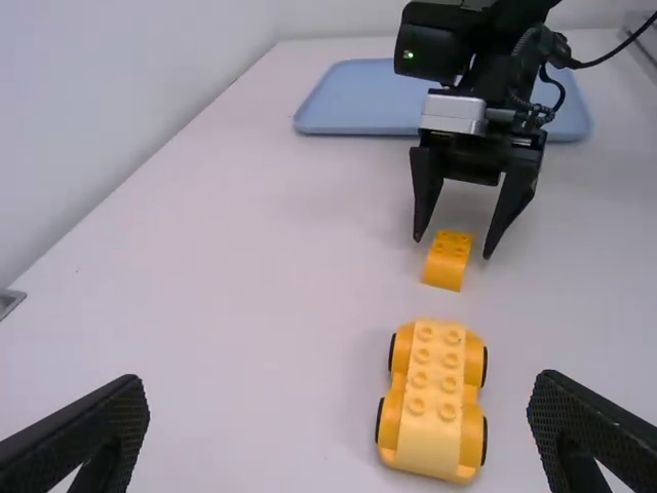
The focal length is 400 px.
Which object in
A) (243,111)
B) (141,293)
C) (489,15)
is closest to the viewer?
(489,15)

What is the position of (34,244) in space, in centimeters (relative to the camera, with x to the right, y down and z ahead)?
(-32.5, -0.6, 42.5)

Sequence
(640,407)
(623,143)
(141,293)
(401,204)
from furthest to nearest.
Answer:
(623,143) > (401,204) > (141,293) > (640,407)

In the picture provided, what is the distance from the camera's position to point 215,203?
0.45m

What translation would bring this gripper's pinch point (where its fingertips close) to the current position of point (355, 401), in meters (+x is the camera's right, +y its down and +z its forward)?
(0.012, 0.065, 0.169)

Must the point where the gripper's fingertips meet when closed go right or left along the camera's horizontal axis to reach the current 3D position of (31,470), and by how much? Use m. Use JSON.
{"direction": "left", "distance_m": 0.047}

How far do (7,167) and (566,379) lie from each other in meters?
0.50

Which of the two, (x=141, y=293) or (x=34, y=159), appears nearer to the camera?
(x=141, y=293)

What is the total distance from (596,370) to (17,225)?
530mm

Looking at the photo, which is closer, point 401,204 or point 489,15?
point 489,15

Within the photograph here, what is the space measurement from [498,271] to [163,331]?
0.919ft

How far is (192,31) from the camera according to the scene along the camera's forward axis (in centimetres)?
63.2

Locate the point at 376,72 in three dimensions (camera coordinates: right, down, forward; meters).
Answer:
(0.066, -0.305, 0.683)

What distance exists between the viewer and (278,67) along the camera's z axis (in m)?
0.77

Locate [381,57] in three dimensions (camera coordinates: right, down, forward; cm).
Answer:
(8.3, -36.4, 75.1)

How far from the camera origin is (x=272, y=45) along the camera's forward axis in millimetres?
884

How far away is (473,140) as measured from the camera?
0.31 metres

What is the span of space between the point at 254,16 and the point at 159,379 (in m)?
0.76

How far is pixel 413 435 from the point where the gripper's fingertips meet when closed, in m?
0.14

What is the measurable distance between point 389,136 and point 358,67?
256 mm

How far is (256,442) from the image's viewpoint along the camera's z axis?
0.25 m

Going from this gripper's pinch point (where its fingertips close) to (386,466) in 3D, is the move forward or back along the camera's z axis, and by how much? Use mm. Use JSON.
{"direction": "forward", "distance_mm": 138}

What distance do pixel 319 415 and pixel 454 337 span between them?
0.328 ft

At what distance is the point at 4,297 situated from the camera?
1.239 feet

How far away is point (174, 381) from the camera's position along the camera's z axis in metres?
0.29

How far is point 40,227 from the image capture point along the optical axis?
0.43 m

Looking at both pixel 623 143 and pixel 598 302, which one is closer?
pixel 598 302
